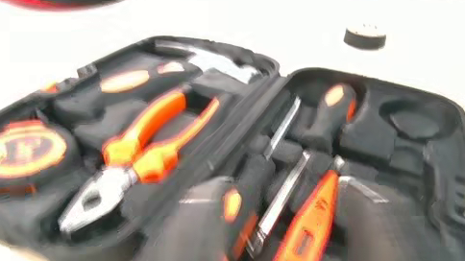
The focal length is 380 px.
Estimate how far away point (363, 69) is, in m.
0.399
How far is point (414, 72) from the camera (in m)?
0.400
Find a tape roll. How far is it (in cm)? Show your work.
Position in the image: (363, 35)
Endpoints: (345, 36), (385, 36)
Apparent size = 385 - 345 = 40 px
Physical size ≈ 4.7 cm
Distance = focal length * physical size / apparent size = 380 * 4.7 / 40 = 44.6 cm
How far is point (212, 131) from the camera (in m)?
0.242
